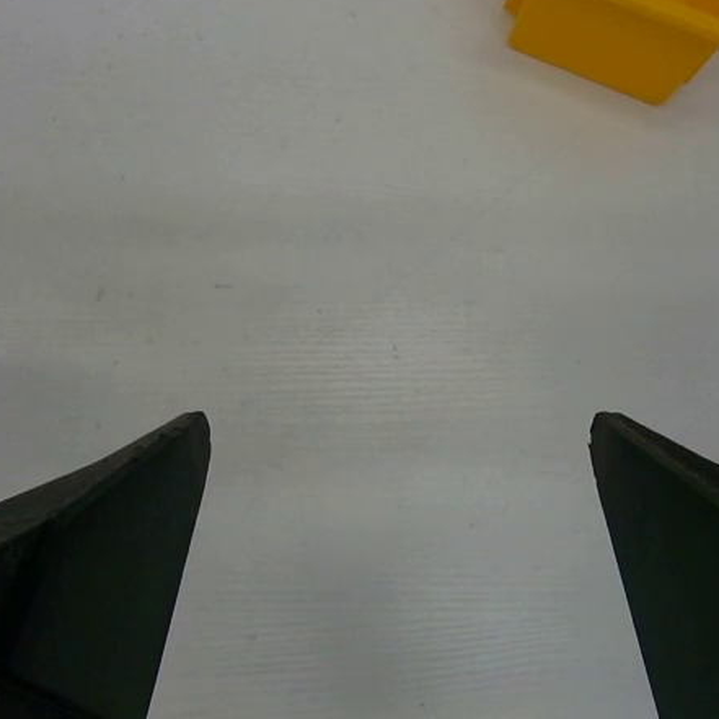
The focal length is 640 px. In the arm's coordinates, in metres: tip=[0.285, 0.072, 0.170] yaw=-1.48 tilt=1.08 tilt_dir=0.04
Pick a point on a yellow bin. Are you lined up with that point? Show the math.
Yellow bin: at (631, 13)
Going straight down, the gripper lands at: (374, 445)
Error right in the picture ≈ 0.126 m
Error up in the picture ≈ 0.213 m
Picture right, in the arm's axes = (cos(yaw), sin(yaw)) = (cos(-1.48), sin(-1.48)) = (0.091, -0.996)
Picture up, in the arm's axes = (-sin(yaw), cos(yaw)) = (0.996, 0.091)
Move = error right · picture right + error up · picture up = 0.126 · (0.091, -0.996) + 0.213 · (0.996, 0.091) = (0.224, -0.106) m
Goal = tip + move = (0.285, 0.072) + (0.224, -0.106) = (0.509, -0.034) m
Distance to move = √(0.224² + (-0.106)²) = 0.248 m
Lined up (within 0.02 m)? 0.248 ≥ 0.02, so no
